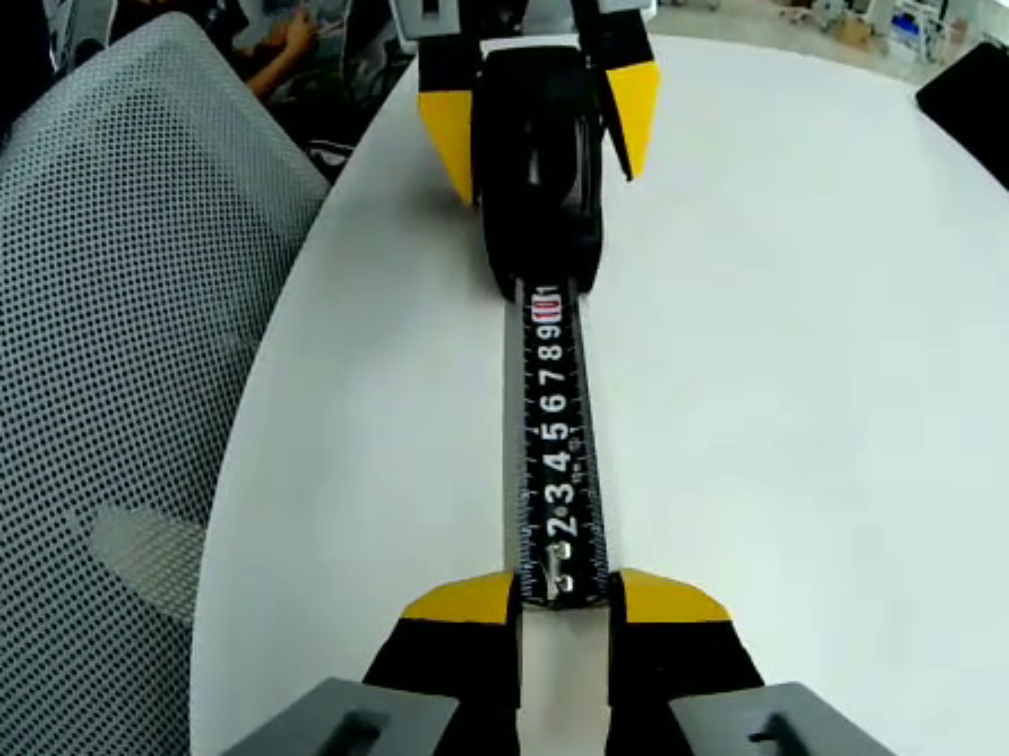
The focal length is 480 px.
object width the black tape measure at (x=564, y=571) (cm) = 2
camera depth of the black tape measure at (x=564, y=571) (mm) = 115
